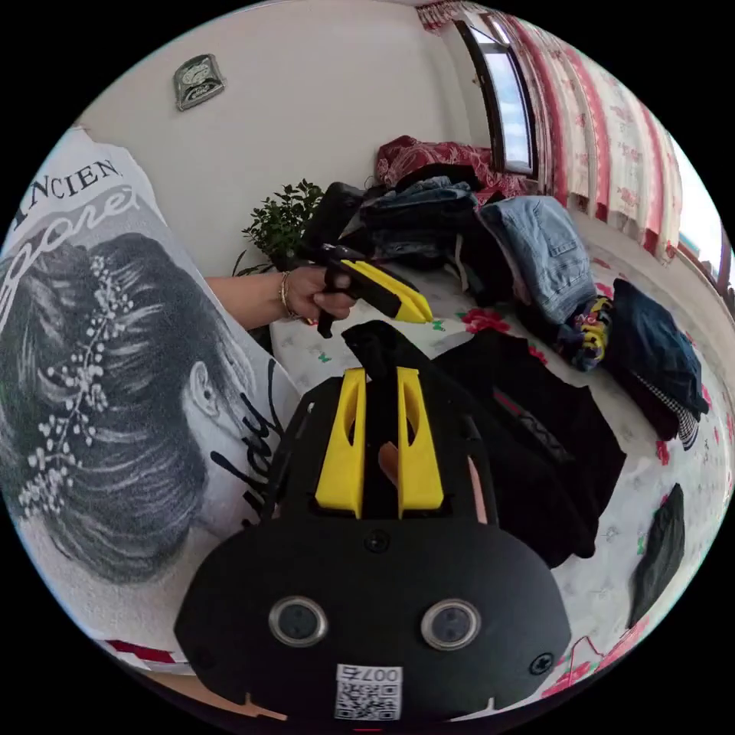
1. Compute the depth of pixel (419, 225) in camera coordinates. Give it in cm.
The camera is 78.3 centimeters from pixel (419, 225).
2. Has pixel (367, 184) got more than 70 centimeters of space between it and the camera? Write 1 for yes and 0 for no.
1
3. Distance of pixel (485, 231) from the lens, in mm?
That's 580 millimeters.
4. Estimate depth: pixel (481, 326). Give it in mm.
The camera is 660 millimeters from pixel (481, 326).
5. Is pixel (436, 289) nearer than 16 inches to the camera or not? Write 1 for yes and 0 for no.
0
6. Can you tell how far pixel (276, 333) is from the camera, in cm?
Depth: 84.3 centimeters.
